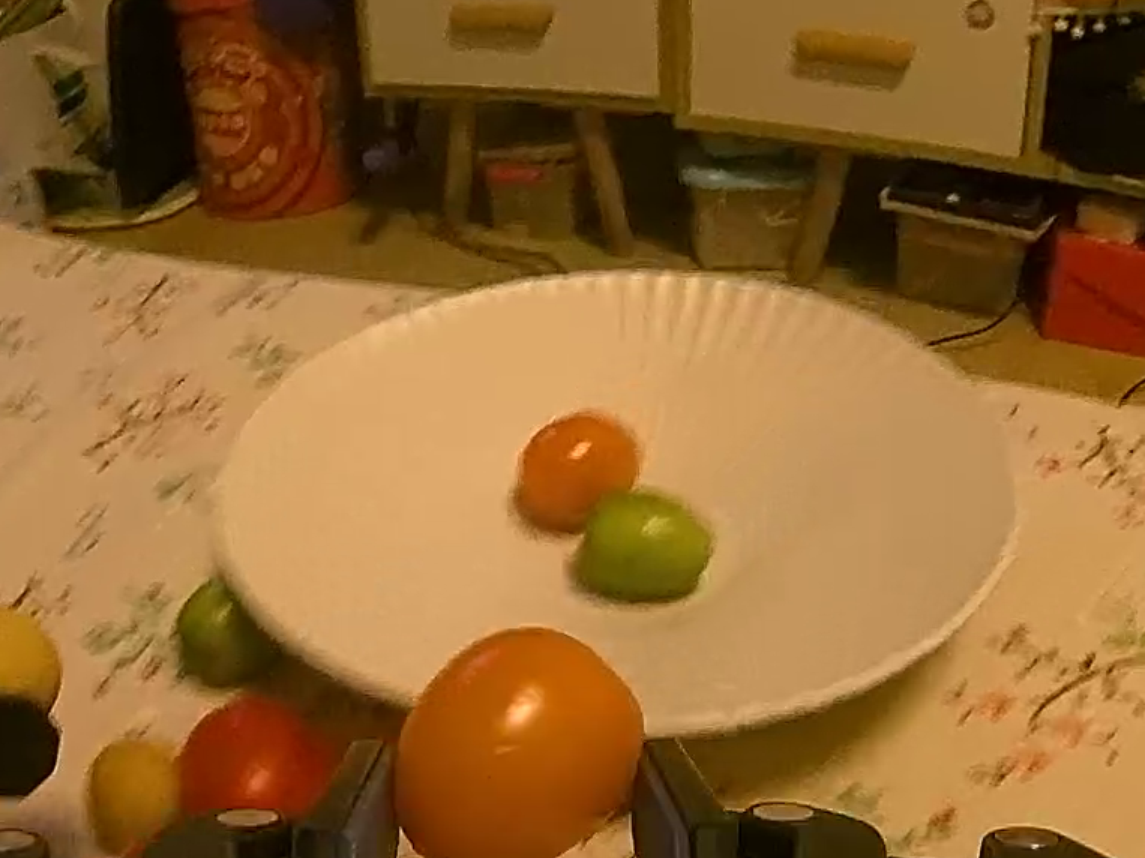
1. For the wide white ribbed plate at (x=850, y=480) to end up at the small orange-red tomato at (x=516, y=750), does it shift right or left?
left
2. At a 7 cm opening, is the small orange-red tomato at (x=516, y=750) narrow enough for the gripper fingers? Yes or no?
yes
3. the move from the green fruit at (x=650, y=548) to the wide white ribbed plate at (x=850, y=480) in camera left/right, up/down, forward/back?
right 6.0 cm, up 1.8 cm and forward 2.5 cm
4. Is the 7.4 cm opening of the gripper wide enough for the green fruit at (x=650, y=548)? Yes or no?
yes
5. Tell me whether the small orange-red tomato at (x=516, y=750) needs to go down or up in the image to reach the wide white ribbed plate at (x=850, y=480).
up
6. Does the wide white ribbed plate at (x=850, y=480) have to move farther from or closer to the camera to get to the small orange-red tomato at (x=516, y=750)?
closer
